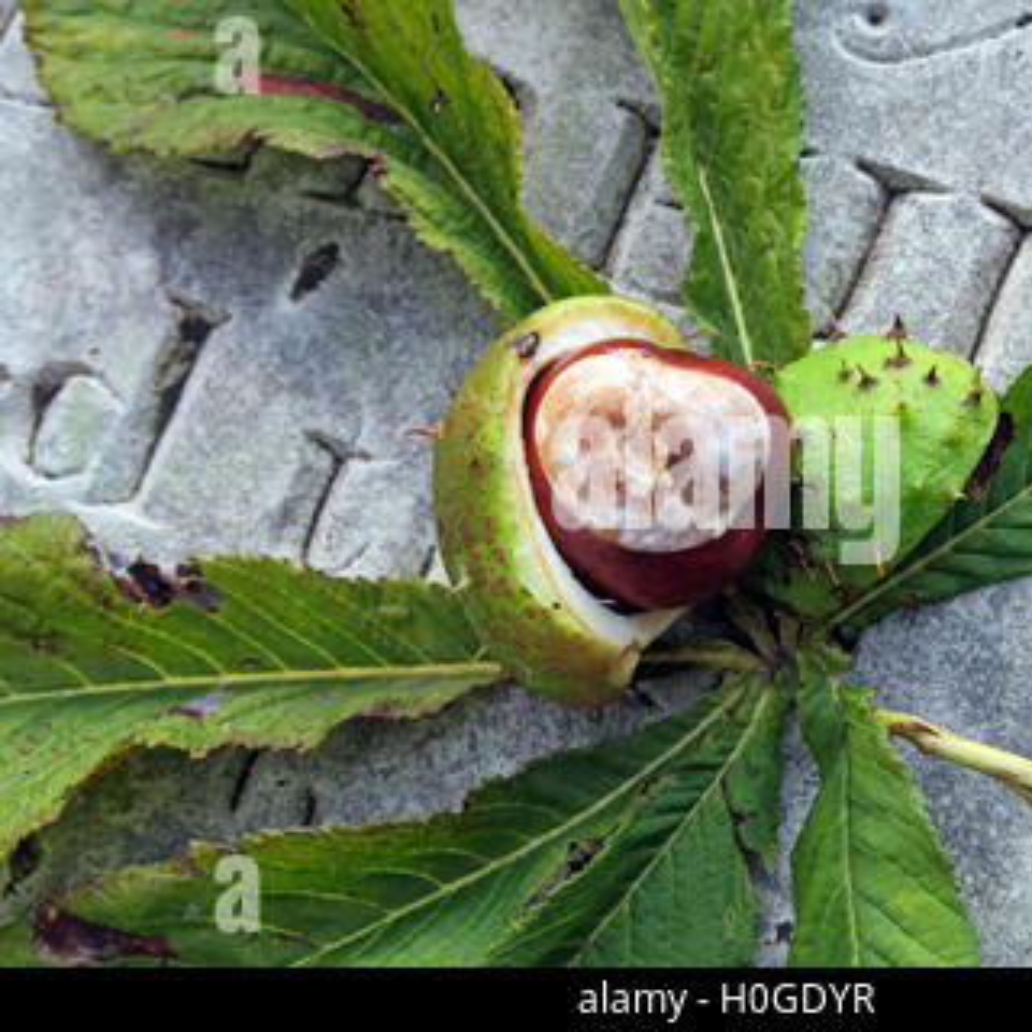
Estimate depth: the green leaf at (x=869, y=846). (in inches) approx. 11.7 inches
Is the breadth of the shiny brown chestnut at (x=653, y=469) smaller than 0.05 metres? yes
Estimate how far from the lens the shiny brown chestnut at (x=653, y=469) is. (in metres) approx. 0.281 metres
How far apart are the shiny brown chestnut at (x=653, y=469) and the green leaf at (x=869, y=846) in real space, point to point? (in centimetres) approx. 5.9 centimetres
